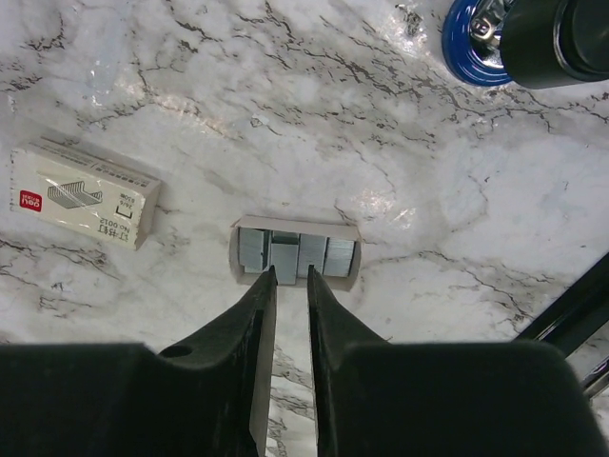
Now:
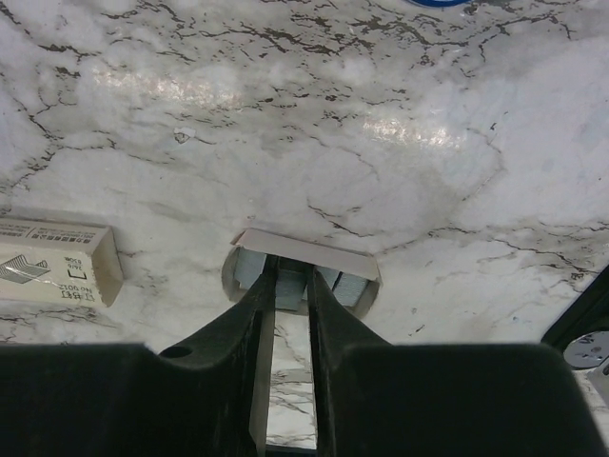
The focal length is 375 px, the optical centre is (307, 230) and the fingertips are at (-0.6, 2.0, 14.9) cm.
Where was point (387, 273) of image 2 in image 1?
[377, 281]
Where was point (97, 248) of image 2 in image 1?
[150, 194]
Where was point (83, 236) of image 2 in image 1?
[140, 181]
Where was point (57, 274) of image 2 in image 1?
[105, 208]
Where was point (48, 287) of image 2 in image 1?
[90, 217]
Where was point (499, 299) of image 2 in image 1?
[457, 326]
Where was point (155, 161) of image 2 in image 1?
[226, 135]
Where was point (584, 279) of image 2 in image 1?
[523, 321]
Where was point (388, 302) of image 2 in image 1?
[369, 308]
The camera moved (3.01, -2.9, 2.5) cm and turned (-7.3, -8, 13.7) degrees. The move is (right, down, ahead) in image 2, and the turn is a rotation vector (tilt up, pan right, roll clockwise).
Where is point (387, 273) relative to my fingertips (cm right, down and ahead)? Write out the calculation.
Match in image 1: (377, 281)
Lens distortion: small
Without the rotation = (377, 281) rotated by (7.3, 8, -13.7) degrees = (437, 209)
Disparity in y = 209 - 273 = -64 px
Pixels from centre = 209 - 230 = -21 px
Depth = (focal length × move down - pixels from centre × move ahead) / disparity = (375 × (-2.9) - (-21) × 2.5) / (-64) = (-1087.5 - (-52.5)) / (-64) = -1035 / (-64) = 16.2 cm
Right of the camera = (x - centre x) × depth / focal length = (387 - 307) × 16.2 / 375 = 3.5 cm
Down from the camera = (y - centre y) × depth / focal length = (273 - 230) × 16.2 / 375 = 1.9 cm
From the fingertips = (right, down, depth) - fingertips = (3.5, 1.9, 16.2) - (-0.6, 2.0, 14.9) = (4.1, -0.1, 1.3) cm
If I closed now, would that point be between the fingertips? maybe
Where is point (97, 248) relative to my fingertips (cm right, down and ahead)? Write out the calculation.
Match in image 1: (150, 194)
Lens distortion: small
Without the rotation = (150, 194) rotated by (7.3, 8, -13.7) degrees = (197, 179)
Disparity in x = 197 - 97 = 100 px
Pixels from centre = 197 - 307 = -110 px
Depth = (focal length × move right - pixels from centre × move ahead) / disparity = (375 × 3.01 - (-110) × 2.5) / 100 = (1128.75 - (-275)) / 100 = 1403.75 / 100 = 14.0 cm
Right of the camera = (x - centre x) × depth / focal length = (97 - 307) × 14.0 / 375 = -7.8 cm
Down from the camera = (y - centre y) × depth / focal length = (248 - 230) × 14.0 / 375 = 0.7 cm
From the fingertips = (right, down, depth) - fingertips = (-7.8, 0.7, 14.0) - (-0.6, 2.0, 14.9) = (-7.2, -1.3, -0.9) cm
If I closed now, would that point be between the fingertips? no
